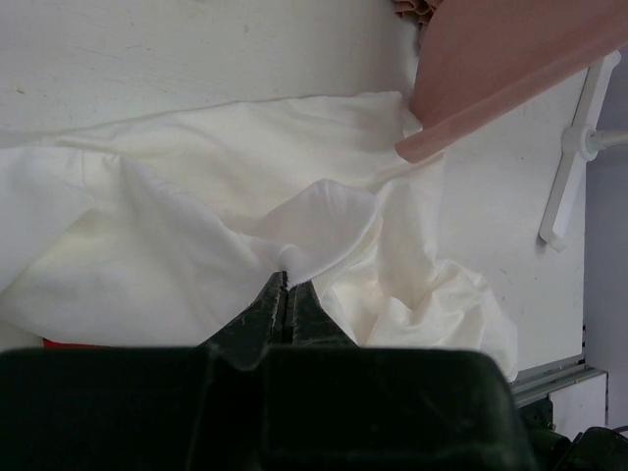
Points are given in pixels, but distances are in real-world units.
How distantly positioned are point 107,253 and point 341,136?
0.224 metres

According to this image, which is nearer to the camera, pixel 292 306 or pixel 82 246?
pixel 292 306

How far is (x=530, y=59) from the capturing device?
0.254 meters

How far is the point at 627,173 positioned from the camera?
64.7 centimetres

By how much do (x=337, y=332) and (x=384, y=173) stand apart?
299mm

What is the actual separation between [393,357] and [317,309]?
7.2cm

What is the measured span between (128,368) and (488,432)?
0.100 feet

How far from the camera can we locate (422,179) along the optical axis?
364 millimetres

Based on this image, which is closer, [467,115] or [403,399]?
[403,399]

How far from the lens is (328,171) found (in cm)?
35.2

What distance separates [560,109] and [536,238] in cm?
21.2

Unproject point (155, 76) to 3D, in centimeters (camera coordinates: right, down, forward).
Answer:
(-11.0, -11.9, 27.9)

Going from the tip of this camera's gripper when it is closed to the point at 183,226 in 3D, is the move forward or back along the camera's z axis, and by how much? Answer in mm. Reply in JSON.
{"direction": "forward", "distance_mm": 87}

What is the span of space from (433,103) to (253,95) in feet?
0.572

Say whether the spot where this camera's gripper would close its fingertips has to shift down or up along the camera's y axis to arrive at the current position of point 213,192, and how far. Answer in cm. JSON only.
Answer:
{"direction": "up", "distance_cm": 5.3}

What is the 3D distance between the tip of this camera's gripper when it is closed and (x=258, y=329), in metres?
0.059

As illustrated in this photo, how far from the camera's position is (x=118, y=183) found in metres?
0.247

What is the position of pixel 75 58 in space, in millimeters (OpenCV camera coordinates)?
(-153, -120, 252)

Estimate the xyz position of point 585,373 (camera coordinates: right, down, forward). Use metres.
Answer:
(0.480, 0.231, 0.656)

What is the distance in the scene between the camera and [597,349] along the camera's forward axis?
678 millimetres

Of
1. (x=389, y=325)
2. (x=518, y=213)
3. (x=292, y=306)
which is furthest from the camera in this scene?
(x=518, y=213)

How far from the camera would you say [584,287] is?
68.8 cm

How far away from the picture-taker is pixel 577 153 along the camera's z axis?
0.578 meters

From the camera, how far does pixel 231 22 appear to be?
0.308 meters

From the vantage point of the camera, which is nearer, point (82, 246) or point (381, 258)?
point (82, 246)

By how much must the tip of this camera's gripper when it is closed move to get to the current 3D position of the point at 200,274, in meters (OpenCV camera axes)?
(-0.060, 0.005, 0.087)

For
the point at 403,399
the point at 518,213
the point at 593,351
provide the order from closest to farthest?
the point at 403,399
the point at 518,213
the point at 593,351
